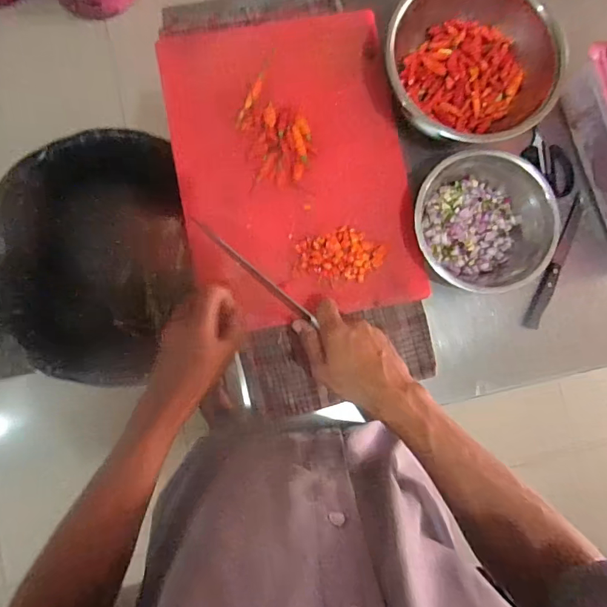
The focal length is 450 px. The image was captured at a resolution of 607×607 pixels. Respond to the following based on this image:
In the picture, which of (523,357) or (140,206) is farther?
(140,206)

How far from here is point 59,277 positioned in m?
0.83

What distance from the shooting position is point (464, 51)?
60.2cm

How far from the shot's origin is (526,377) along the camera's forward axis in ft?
2.01

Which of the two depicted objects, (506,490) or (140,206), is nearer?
(506,490)

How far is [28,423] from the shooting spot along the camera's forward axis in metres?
1.38

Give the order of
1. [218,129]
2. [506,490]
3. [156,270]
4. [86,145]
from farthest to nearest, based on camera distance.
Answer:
[156,270] → [86,145] → [218,129] → [506,490]

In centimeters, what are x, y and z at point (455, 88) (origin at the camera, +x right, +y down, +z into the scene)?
(19.8, -28.2, 59.3)

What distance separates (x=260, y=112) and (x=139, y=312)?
0.51 metres

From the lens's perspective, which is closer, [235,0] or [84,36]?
[235,0]

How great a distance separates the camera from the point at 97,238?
2.801ft

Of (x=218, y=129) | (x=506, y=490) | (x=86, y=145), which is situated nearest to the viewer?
(x=506, y=490)

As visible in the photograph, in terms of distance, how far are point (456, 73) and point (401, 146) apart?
11.9 centimetres

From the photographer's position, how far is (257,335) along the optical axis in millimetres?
561

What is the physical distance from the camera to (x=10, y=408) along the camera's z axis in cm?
131.2

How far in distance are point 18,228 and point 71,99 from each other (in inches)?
46.21

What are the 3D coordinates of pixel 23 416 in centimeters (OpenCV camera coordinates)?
(-88.2, 35.5, 135.7)

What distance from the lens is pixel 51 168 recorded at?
798 millimetres

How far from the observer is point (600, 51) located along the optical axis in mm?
555

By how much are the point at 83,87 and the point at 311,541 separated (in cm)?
192.6

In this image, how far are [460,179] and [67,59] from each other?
1.70 metres

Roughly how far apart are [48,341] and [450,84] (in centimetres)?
80.0

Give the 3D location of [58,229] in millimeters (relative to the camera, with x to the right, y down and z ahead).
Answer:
(-472, -143, 824)
